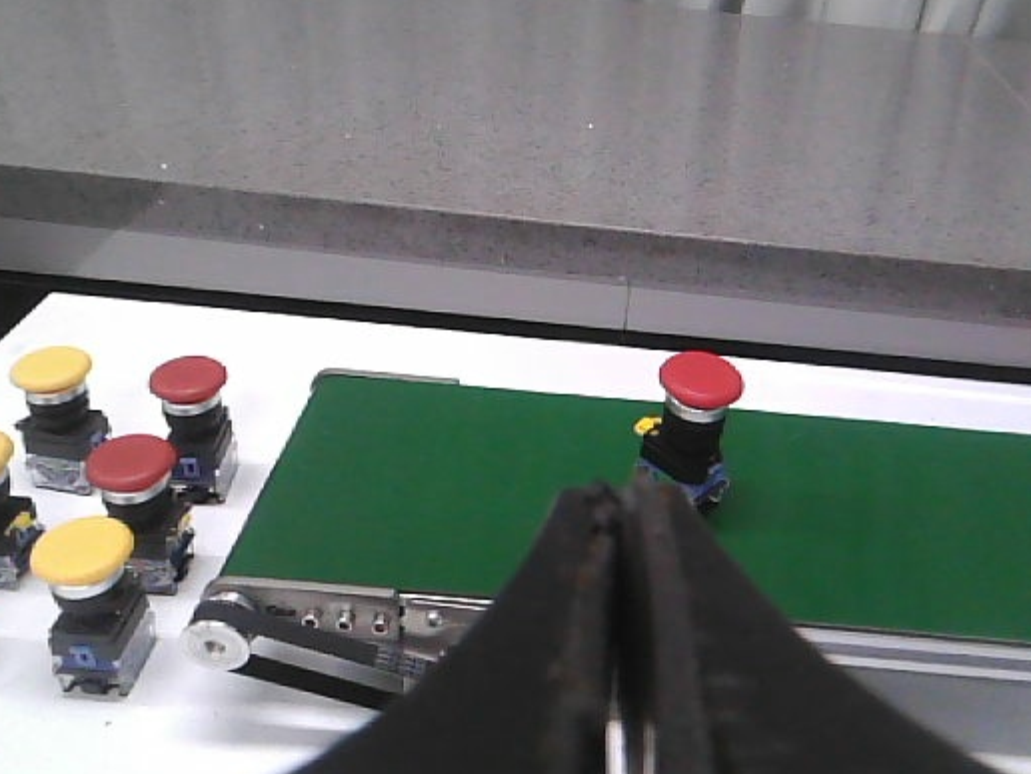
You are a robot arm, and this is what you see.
Query: Would you mind estimating how wide the red button located at 698,379 is (centimeters)? Digits only.
Result: 3.6
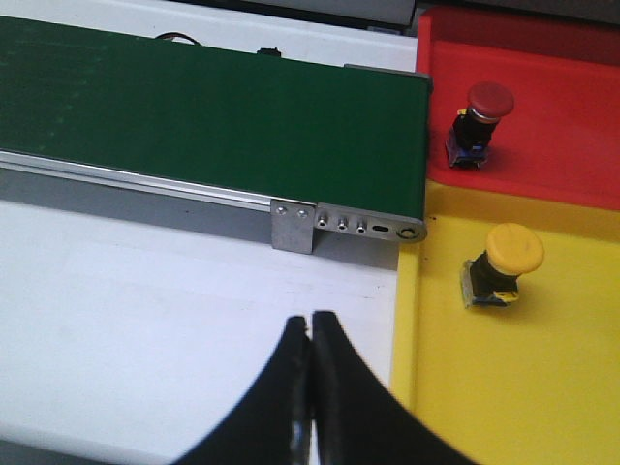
Query: Would you mind estimating how wide the red cap located at 491,101 is (centimeters)? Digits only.
Result: 3.6
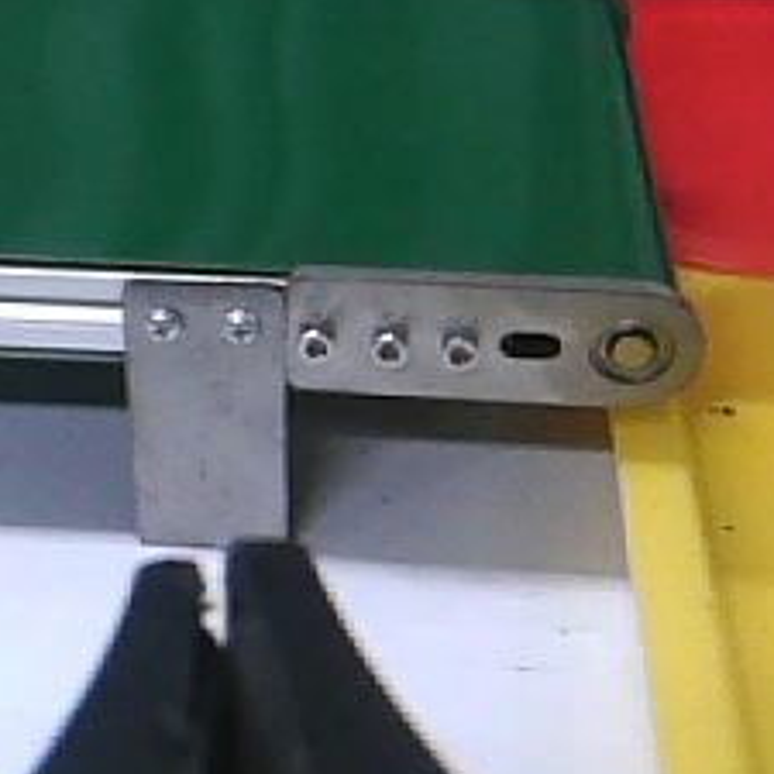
Query: Would you mind estimating how wide the metal bracket located at 204,345 is (centimeters)? Digits only.
Result: 3.2
